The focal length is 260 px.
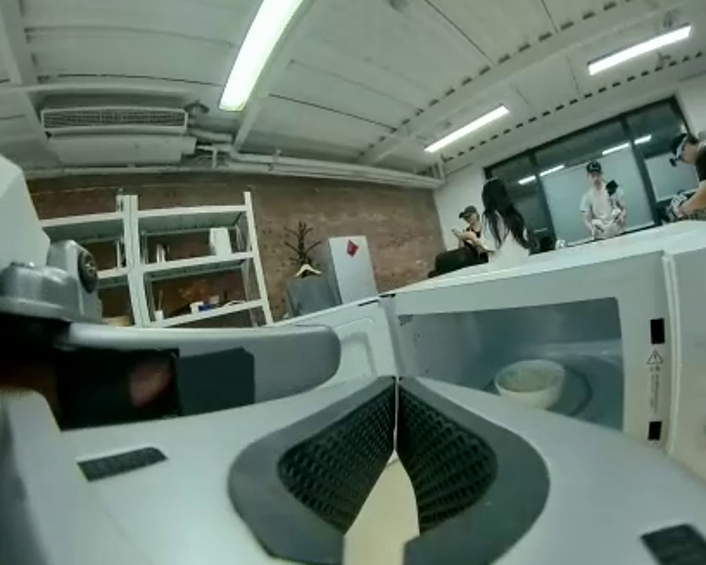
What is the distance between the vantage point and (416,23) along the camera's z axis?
1452 mm

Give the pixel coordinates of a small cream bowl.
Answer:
[529, 379]

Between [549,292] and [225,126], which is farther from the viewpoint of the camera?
[225,126]

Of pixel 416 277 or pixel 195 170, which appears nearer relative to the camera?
pixel 195 170

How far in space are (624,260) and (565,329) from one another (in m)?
0.335

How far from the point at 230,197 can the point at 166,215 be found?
3.311ft

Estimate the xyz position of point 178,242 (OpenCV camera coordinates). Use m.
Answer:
(-1.801, -0.368, 2.508)

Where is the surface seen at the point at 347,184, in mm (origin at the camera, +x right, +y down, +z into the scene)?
(-107, -1490, 3827)

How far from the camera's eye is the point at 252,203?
3017 millimetres

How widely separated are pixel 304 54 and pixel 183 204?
193.5 centimetres

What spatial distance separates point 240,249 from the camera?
2759 millimetres

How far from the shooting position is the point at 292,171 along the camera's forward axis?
10.118 ft

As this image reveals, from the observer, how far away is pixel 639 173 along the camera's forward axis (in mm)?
2171

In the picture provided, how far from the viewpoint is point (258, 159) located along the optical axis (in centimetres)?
272.0

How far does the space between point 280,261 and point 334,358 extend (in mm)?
3170

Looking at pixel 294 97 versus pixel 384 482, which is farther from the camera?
pixel 294 97

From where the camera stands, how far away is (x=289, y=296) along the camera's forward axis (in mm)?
2654

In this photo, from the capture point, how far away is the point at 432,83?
88.45 inches
